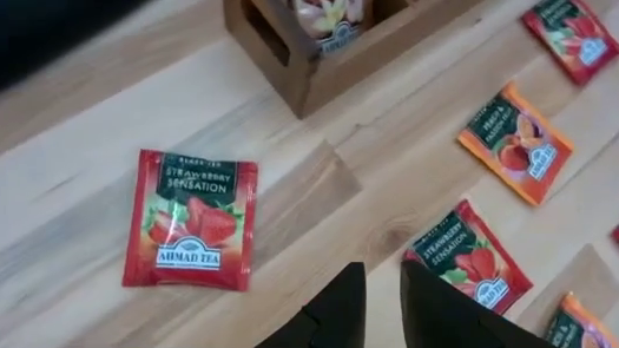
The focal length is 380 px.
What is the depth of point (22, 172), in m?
0.200
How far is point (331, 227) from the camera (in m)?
0.235
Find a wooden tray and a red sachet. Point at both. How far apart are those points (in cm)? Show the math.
Wooden tray: at (309, 78), depth ≈ 19.8 cm
Red sachet: at (195, 204), depth ≈ 21.3 cm
Gap in the image plane ≈ 9.2 cm
Depth gap = 21.3 − 19.8 = 1.5 cm
Straight-line distance = √(gap in the image plane² + depth gap²) = √(9.2² + 1.5²) = 9.3 cm
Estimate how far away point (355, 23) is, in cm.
22.2
